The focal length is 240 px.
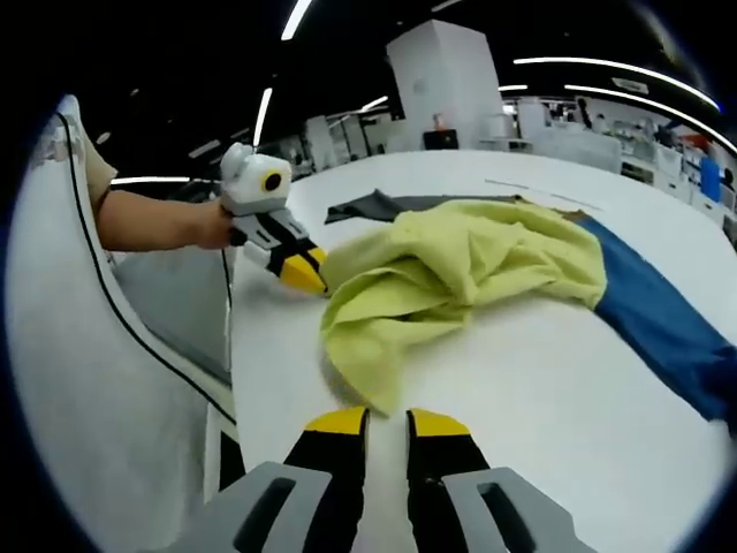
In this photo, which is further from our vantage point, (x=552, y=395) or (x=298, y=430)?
(x=298, y=430)

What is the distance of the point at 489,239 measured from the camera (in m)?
0.212

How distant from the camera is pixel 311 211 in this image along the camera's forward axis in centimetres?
57.7

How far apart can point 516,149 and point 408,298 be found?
3.113 m

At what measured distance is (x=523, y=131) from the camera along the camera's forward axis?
172.2cm

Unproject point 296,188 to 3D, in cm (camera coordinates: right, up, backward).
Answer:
(-45.5, 57.6, -117.0)

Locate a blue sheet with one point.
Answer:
(668, 328)

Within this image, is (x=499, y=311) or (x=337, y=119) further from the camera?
(x=337, y=119)

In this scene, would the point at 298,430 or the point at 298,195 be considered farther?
the point at 298,195

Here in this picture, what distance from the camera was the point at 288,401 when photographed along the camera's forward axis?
144mm

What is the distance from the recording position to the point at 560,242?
0.710ft

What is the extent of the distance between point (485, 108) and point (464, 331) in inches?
134.68

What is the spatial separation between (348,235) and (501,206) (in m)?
0.230

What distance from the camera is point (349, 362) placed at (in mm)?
142

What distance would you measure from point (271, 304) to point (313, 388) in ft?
0.457

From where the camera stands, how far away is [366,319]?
0.156 metres

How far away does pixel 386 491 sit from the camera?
0.087 metres

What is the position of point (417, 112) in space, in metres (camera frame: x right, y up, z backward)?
(0.487, 2.450, -2.572)
